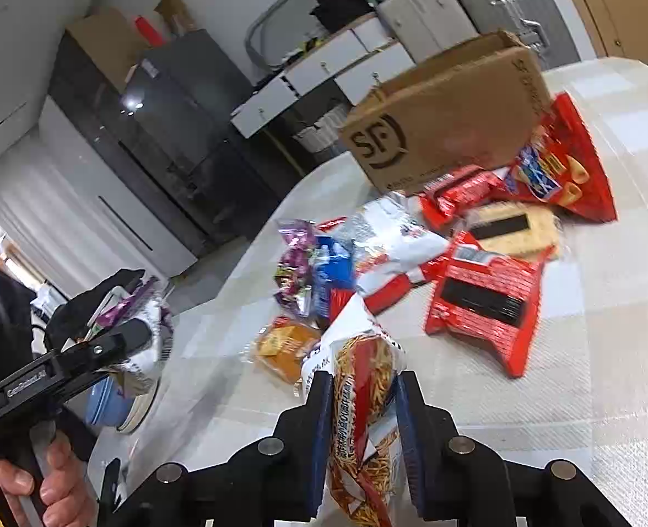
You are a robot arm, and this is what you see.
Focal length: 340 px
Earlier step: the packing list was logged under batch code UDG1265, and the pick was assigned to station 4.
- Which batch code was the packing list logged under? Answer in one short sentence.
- The packing list was logged under batch code UDG1265.
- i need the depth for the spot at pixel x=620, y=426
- 9.9 cm.
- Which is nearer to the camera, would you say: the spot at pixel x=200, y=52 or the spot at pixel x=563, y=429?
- Looks like the spot at pixel x=563, y=429.
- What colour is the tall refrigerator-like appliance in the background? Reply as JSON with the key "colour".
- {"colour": "dark grey"}
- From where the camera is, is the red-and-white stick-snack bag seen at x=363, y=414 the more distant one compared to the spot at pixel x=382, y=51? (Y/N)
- N
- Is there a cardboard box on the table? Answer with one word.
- Yes
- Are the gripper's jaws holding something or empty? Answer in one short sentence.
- The gripper's jaws are holding a snack bag.
